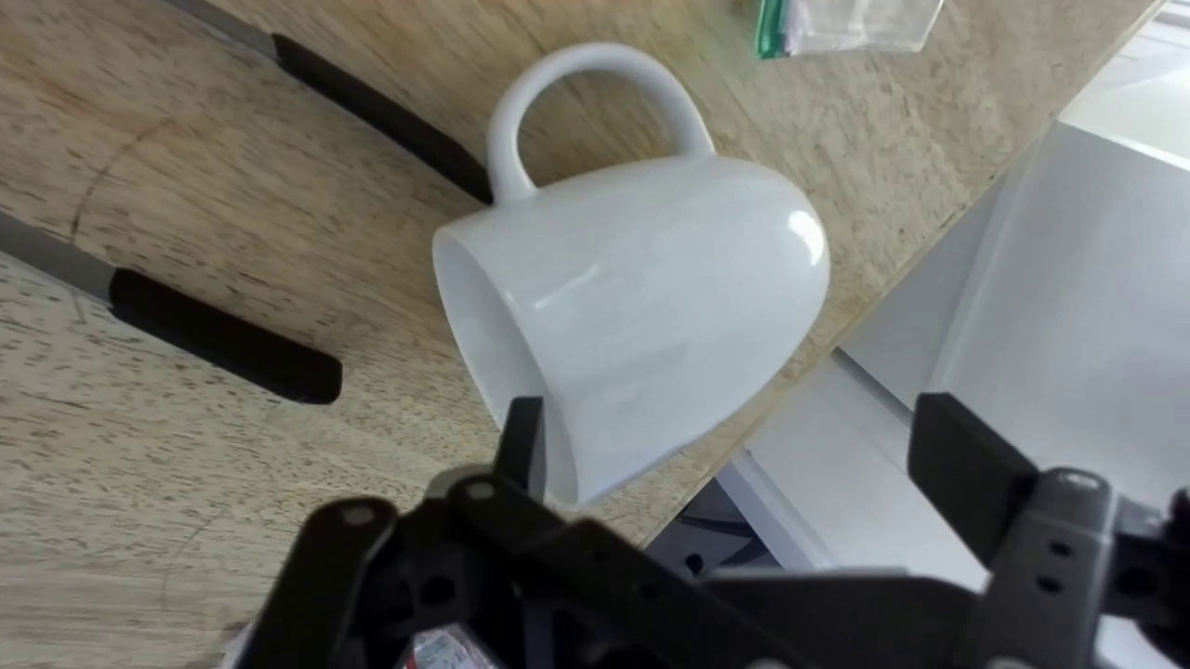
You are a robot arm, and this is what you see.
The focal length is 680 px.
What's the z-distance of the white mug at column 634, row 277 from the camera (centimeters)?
17.4 cm
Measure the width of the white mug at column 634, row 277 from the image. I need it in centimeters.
10.9 cm
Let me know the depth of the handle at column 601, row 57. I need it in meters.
0.203 m
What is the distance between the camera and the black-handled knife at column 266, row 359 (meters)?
0.214 m
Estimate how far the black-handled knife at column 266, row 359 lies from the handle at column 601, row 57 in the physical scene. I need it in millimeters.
139 mm
